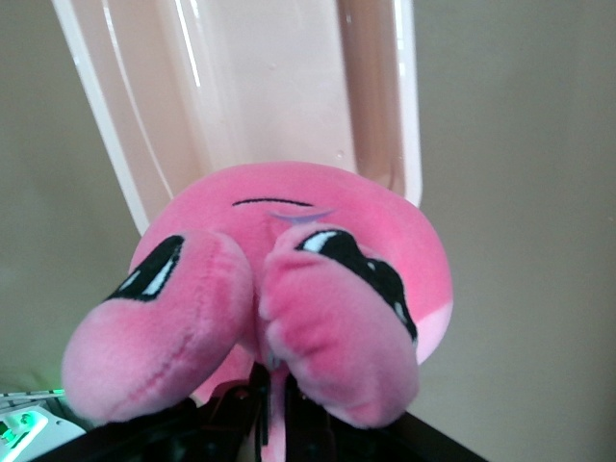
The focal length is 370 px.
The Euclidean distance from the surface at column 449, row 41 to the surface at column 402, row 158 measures 0.17 m.
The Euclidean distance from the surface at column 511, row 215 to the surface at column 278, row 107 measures 0.30 m.
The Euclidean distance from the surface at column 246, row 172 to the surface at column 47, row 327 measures 0.53 m.
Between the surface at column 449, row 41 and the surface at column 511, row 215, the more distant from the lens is the surface at column 511, row 215.
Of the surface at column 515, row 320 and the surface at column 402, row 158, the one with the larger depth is the surface at column 515, row 320.
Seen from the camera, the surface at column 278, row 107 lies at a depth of 0.40 m.
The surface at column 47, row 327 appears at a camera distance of 0.55 m.
